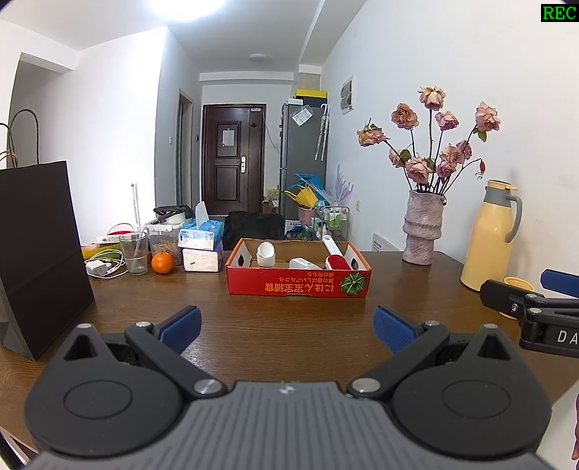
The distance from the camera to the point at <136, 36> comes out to 2.07 metres.
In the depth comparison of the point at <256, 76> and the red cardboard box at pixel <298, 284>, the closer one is the red cardboard box at pixel <298, 284>.
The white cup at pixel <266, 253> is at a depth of 0.66 metres.
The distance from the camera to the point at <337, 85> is 2.59 metres.
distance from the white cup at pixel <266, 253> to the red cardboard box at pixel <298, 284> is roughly 0.12 metres
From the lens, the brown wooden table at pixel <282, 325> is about 0.49 metres away.
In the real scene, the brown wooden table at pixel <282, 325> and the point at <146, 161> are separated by 2.75 metres, point to point.
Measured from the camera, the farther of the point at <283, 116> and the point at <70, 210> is the point at <283, 116>.
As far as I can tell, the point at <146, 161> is 2.54 metres from the camera.
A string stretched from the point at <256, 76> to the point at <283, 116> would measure 1.76 metres.
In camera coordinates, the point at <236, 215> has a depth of 2.06 metres.
